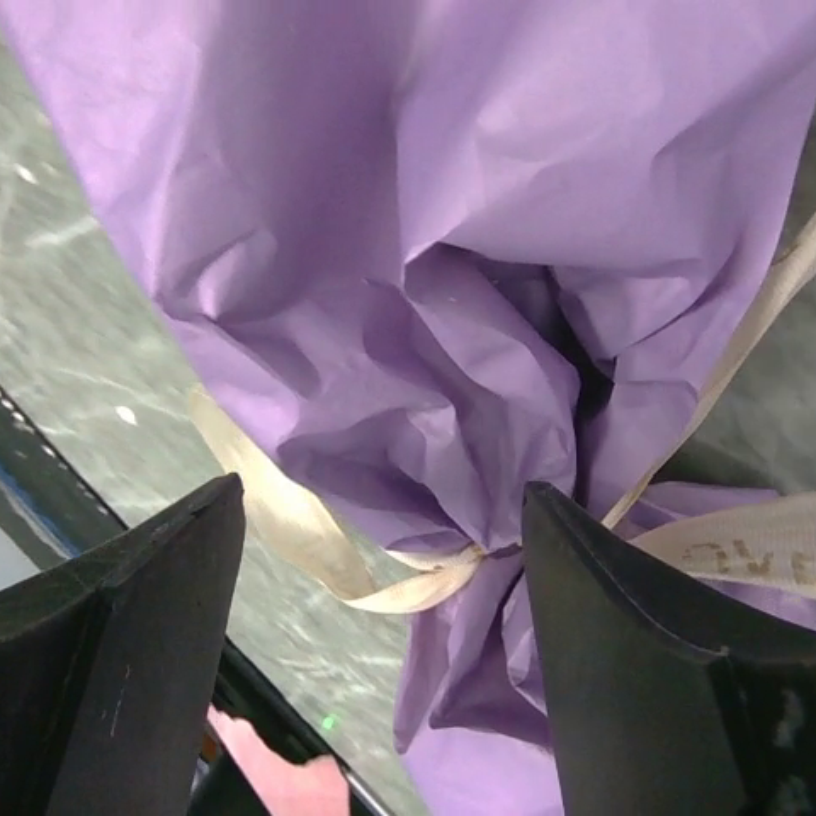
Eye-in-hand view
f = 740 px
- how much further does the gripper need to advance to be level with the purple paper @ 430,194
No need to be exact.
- approx. 2cm
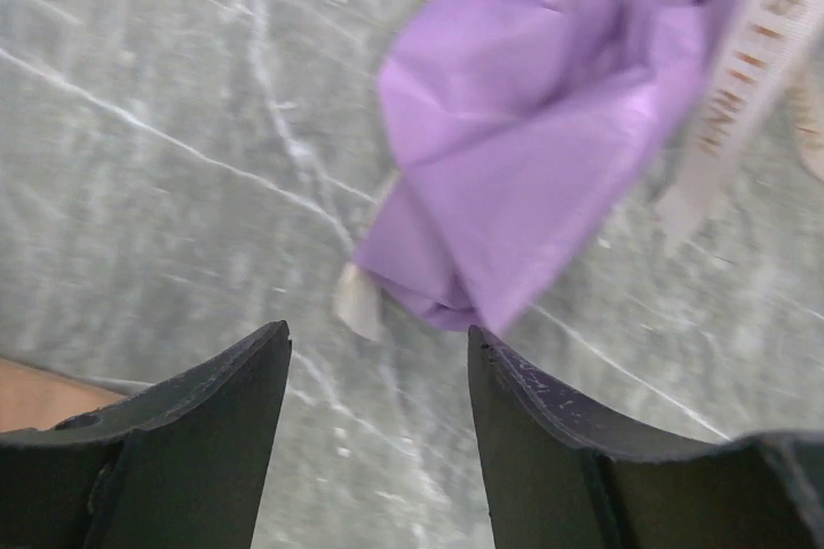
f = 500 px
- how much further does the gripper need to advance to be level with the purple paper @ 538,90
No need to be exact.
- approx. 14cm
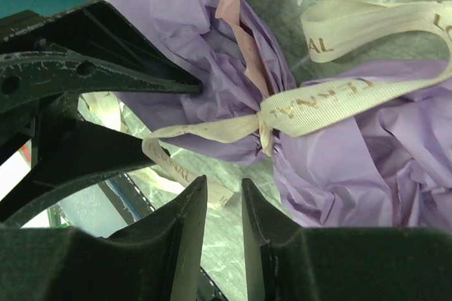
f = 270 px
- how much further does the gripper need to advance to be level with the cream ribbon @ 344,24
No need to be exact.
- approx. 6cm
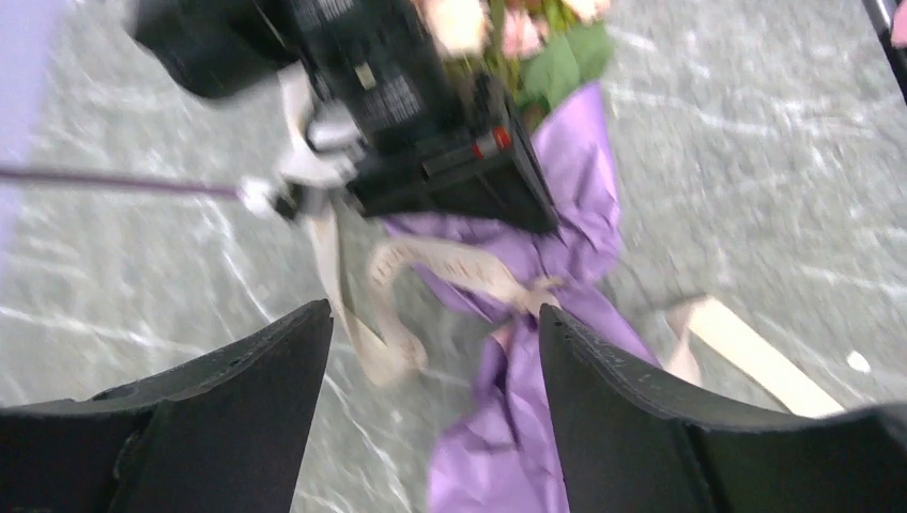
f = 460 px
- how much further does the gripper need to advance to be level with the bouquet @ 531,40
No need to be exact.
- approx. 24cm
